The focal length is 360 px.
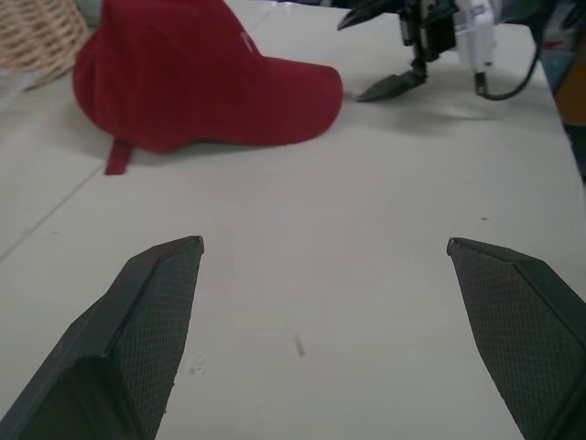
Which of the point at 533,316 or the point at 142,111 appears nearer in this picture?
the point at 533,316

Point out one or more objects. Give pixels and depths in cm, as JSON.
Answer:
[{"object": "cap", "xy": [202, 82], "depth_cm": 29.1}]

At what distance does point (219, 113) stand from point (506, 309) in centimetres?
27.4

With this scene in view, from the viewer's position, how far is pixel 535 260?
0.074m

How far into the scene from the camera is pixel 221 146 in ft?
1.051

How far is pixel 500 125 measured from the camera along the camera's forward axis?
342 mm

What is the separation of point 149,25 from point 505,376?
0.307 m

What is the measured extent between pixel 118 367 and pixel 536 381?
0.073 m

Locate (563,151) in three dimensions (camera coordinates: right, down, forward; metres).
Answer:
(0.241, -0.063, 0.317)

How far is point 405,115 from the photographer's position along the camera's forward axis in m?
0.353

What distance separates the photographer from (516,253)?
0.258ft

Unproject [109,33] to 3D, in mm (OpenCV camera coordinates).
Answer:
(-141, -145, 273)

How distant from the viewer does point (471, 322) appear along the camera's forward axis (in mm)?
92

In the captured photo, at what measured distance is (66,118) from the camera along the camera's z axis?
1.148ft

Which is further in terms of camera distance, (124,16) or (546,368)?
(124,16)

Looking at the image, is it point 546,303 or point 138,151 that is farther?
point 138,151

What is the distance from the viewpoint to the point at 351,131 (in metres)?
0.336

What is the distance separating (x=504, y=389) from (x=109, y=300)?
82mm
